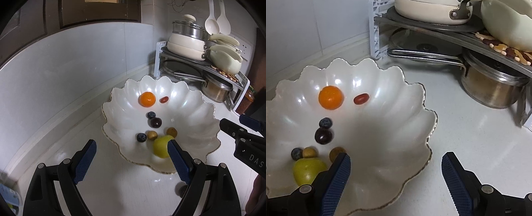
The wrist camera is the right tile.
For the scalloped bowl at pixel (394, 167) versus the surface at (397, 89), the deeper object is the surface at (397, 89).
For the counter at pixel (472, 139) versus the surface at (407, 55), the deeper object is the surface at (407, 55).
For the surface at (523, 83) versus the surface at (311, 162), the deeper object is the surface at (523, 83).
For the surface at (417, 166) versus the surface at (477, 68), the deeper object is the surface at (477, 68).
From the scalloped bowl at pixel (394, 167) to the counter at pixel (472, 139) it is 14.7 centimeters.
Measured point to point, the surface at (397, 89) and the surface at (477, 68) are 15.2 centimeters apart.
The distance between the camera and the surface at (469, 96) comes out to 35.6 centimeters.
